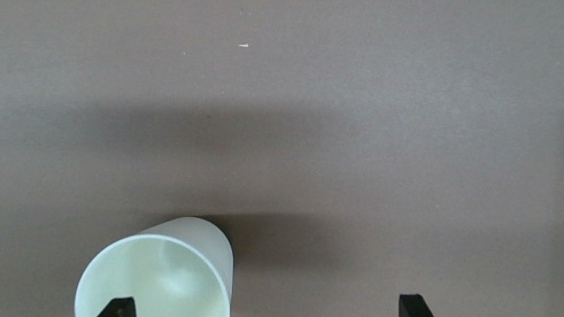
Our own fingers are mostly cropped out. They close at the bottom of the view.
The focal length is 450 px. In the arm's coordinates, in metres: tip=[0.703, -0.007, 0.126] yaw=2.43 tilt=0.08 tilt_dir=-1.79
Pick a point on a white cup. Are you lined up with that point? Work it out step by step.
White cup: at (175, 265)
Where the gripper would land: (286, 224)
Offset right in the image ~ -0.074 m
Offset up in the image ~ -0.028 m
Image right, in the arm's axes = (cos(yaw), sin(yaw)) = (cos(2.43), sin(2.43)) = (-0.757, 0.653)
Image up, in the arm's axes = (-sin(yaw), cos(yaw)) = (-0.653, -0.757)
Move = offset right * image right + offset up * image up = -0.074 * (-0.757, 0.653) + (-0.028) * (-0.653, -0.757) = (0.074, -0.027) m
New position = tip + move = (0.703, -0.007) + (0.074, -0.027) = (0.777, -0.034) m
Distance to move = sqrt(0.074**2 + (-0.027)**2) = 0.079 m
Lined up (within 0.02 m)? 0.079 >= 0.02, so no
